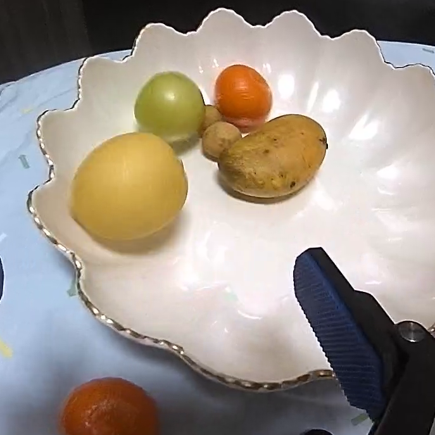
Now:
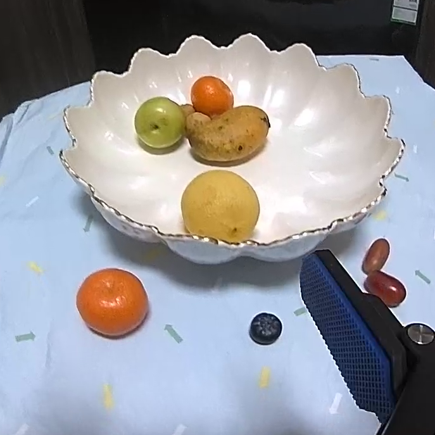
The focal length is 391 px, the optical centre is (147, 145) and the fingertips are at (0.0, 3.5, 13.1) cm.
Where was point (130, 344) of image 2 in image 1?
out of view
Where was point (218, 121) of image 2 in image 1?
[262, 139]
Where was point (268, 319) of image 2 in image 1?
out of view
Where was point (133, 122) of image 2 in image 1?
[134, 113]
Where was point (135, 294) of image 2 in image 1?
[138, 413]
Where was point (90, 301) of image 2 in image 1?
[76, 427]
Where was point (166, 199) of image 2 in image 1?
[184, 254]
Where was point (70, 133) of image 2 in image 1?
[46, 155]
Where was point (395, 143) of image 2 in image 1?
out of view
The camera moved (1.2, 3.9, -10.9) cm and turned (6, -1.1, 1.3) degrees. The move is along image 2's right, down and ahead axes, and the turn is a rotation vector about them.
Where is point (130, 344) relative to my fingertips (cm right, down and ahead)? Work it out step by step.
In image 1: out of view, so can't triangulate
Estimated depth ≈ 23.1 cm
Right of the camera ≈ -1.1 cm
Down from the camera ≈ 13.0 cm
From the fingertips = (right, down, depth) − fingertips = (-1.1, 13.0, 23.1) − (0.0, 3.5, 13.1) = (-1.1, 9.5, 10.0) cm
If I closed now, would that point be between the fingertips? no
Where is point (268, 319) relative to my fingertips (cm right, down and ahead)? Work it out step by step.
In image 1: out of view, so can't triangulate
Estimated depth ≈ 22.3 cm
Right of the camera ≈ 7.7 cm
Down from the camera ≈ 11.1 cm
From the fingertips = (right, down, depth) − fingertips = (7.7, 11.1, 22.3) − (0.0, 3.5, 13.1) = (7.7, 7.6, 9.2) cm
If I closed now, would that point be between the fingertips? no
